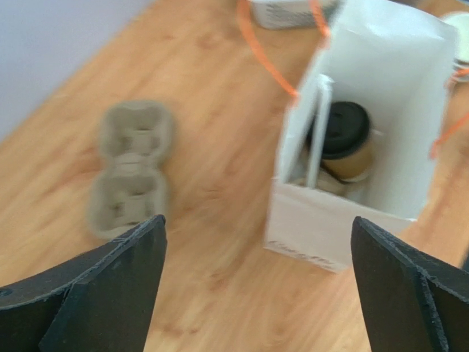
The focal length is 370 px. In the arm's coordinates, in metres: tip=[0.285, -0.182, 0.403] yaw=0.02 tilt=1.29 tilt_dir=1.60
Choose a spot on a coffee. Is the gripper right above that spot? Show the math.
Coffee: pixel (348, 147)
Going straight down, the gripper lands at: (269, 310)
Gap right in the picture ~ 0.102 m
Gap up in the picture ~ 0.184 m
Picture right, in the arm's axes = (cos(yaw), sin(yaw)) = (cos(0.02), sin(0.02)) = (1.000, 0.020)
Picture up, in the arm's axes = (-sin(yaw), cos(yaw)) = (-0.020, 1.000)
Move = gap right * picture right + gap up * picture up = 0.102 * (1.000, 0.020) + 0.184 * (-0.020, 1.000) = (0.098, 0.186) m
Target = tip + move = (0.285, -0.182) + (0.098, 0.186) = (0.383, 0.004) m
Distance to move = sqrt(0.098**2 + 0.186**2) = 0.210 m
Lined up (within 0.02 m)? 0.210 >= 0.02, so no
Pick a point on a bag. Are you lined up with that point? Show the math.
Bag: pixel (370, 66)
Going straight down, the gripper lands at: (269, 310)
Gap right in the picture ~ 0.120 m
Gap up in the picture ~ 0.253 m
Picture right, in the arm's axes = (cos(yaw), sin(yaw)) = (cos(0.02), sin(0.02)) = (1.000, 0.020)
Picture up, in the arm's axes = (-sin(yaw), cos(yaw)) = (-0.020, 1.000)
Move = gap right * picture right + gap up * picture up = 0.120 * (1.000, 0.020) + 0.253 * (-0.020, 1.000) = (0.115, 0.255) m
Target = tip + move = (0.285, -0.182) + (0.115, 0.255) = (0.400, 0.073) m
Distance to move = sqrt(0.115**2 + 0.255**2) = 0.280 m
Lined up (within 0.02 m)? 0.280 >= 0.02, so no
